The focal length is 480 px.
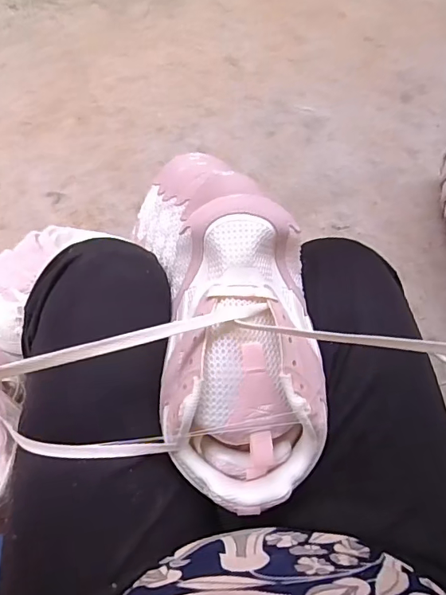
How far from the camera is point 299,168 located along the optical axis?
0.98 m

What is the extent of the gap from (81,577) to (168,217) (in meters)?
0.28

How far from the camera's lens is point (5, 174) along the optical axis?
90.8 centimetres

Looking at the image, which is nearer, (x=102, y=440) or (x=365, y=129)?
(x=102, y=440)

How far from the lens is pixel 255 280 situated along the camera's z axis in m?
0.34

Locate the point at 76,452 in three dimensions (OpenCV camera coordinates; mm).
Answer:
(-98, 103, 316)

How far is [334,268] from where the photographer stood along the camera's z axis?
401 mm

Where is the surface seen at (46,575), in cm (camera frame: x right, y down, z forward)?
(-11.2, 17.7, 30.2)

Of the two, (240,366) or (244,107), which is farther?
(244,107)

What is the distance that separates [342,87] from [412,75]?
0.540ft

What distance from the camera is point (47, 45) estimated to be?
103.9cm

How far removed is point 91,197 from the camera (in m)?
0.91

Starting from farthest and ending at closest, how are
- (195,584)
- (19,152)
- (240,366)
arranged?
(19,152), (240,366), (195,584)

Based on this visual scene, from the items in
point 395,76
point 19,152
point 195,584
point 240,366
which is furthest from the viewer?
point 395,76

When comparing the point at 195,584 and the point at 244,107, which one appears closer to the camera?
the point at 195,584

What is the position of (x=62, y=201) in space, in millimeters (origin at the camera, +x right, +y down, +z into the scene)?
(-302, -180, 897)

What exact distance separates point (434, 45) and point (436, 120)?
0.16 meters

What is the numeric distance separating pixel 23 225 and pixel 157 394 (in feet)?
2.17

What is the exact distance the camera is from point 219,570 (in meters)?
0.29

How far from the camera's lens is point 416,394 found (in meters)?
0.37

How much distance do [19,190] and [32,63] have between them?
1.062 ft

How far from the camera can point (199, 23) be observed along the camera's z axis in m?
1.07

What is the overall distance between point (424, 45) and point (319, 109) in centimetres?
27.3
